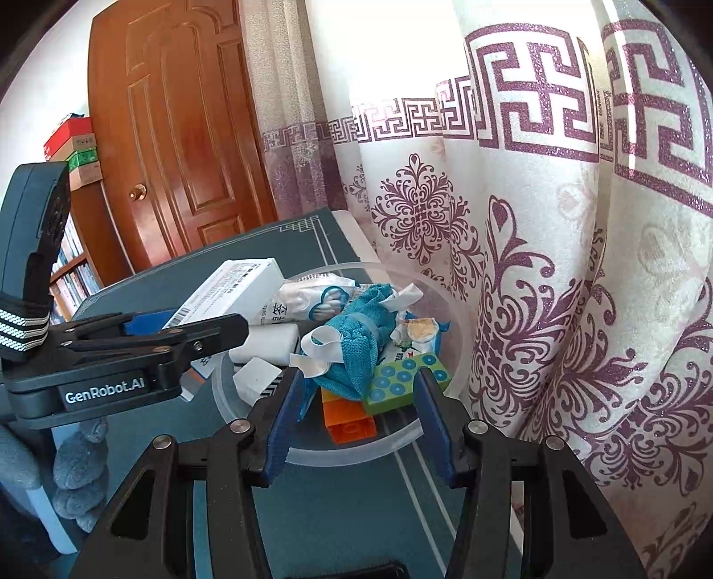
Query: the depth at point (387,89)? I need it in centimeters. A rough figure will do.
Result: 24 cm.
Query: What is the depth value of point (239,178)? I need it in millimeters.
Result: 924 mm.
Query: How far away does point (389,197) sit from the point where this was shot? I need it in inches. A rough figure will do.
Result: 12 in.
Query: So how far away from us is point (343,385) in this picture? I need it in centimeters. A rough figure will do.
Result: 16 cm.
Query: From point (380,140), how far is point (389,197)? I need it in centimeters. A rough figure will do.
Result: 7 cm.
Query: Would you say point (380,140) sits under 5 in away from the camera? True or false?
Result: False.
